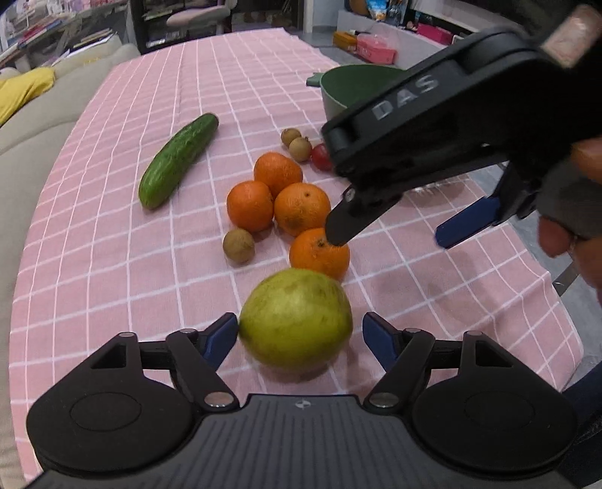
Any idea how wide the pear located at column 296, row 319 is?
Answer: 6.1 cm.
So how far away from us is the pear located at column 296, row 319 in this picture?
Answer: 14.1 cm.
